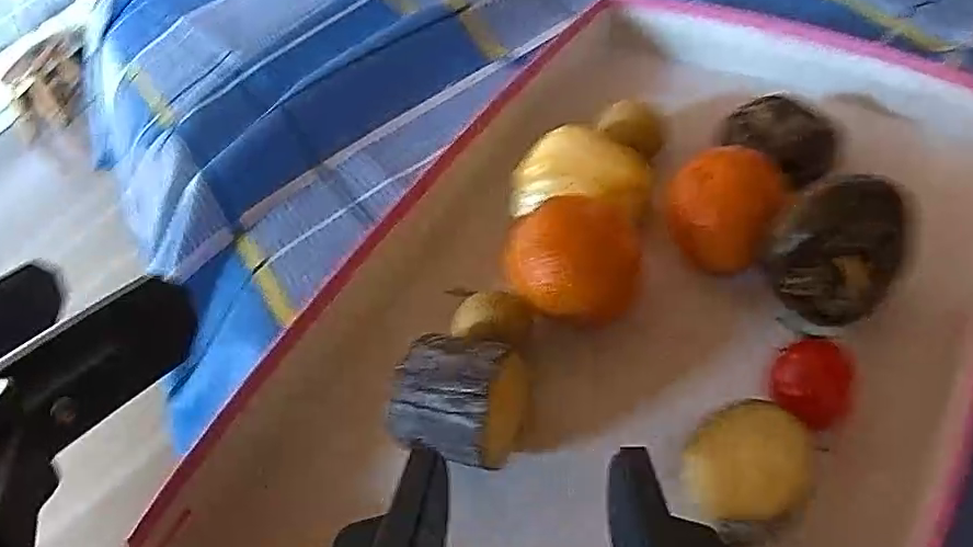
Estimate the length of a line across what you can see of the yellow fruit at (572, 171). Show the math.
Physical size ≈ 4.7 cm
Opposite edges: (515, 169), (651, 176)
Apparent size = √((651 − 515)² + (176 − 169)²) = 136 px
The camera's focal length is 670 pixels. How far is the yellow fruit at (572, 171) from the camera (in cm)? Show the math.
Depth = focal length × physical size ÷ apparent size = 670 × 4.7 ÷ 136 = 23.2 cm
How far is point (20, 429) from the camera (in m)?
0.079
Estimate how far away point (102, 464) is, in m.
0.861
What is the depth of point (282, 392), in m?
0.202
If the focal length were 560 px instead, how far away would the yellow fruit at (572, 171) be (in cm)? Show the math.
Depth = focal length × physical size ÷ apparent size = 560 × 4.7 ÷ 136 = 19.4 cm
